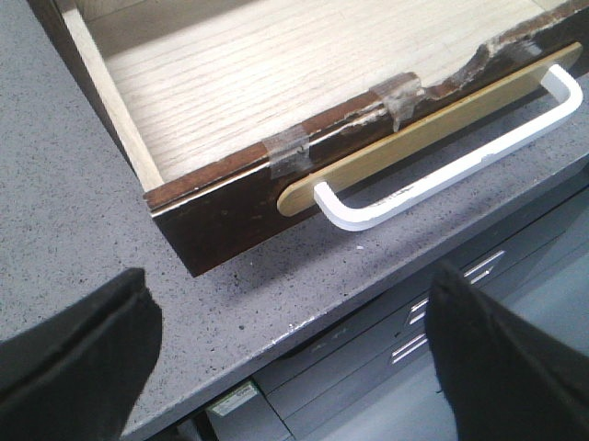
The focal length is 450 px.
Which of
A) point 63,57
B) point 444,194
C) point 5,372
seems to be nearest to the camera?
point 5,372

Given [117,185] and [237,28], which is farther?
[117,185]

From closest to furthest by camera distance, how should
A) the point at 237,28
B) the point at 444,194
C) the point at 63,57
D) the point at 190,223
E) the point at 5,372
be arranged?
1. the point at 5,372
2. the point at 190,223
3. the point at 63,57
4. the point at 237,28
5. the point at 444,194

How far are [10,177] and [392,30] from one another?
375 mm

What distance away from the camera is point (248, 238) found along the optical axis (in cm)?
24.3

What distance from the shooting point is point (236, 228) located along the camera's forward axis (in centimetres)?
22.8

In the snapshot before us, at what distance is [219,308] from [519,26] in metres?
0.275

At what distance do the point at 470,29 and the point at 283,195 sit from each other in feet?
0.676

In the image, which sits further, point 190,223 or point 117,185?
point 117,185

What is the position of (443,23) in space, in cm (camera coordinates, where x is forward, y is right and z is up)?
(33.0, 10.7, 12.8)

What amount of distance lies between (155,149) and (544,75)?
238 mm

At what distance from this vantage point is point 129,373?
95 mm

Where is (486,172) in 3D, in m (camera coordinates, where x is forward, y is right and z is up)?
(0.399, 0.168, 0.024)

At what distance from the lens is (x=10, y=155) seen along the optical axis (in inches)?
17.85

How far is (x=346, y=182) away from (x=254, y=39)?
0.508ft

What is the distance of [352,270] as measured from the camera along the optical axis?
0.363 m

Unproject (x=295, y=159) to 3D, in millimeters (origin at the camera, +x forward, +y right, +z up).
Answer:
(204, 0, 18)

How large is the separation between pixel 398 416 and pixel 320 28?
103.1 centimetres

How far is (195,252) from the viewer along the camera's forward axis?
0.738 ft

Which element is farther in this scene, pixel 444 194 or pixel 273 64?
pixel 444 194

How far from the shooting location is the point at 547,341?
7.7cm

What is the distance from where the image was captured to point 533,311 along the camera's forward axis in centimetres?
111.4

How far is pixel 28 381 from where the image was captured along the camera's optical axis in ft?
0.215
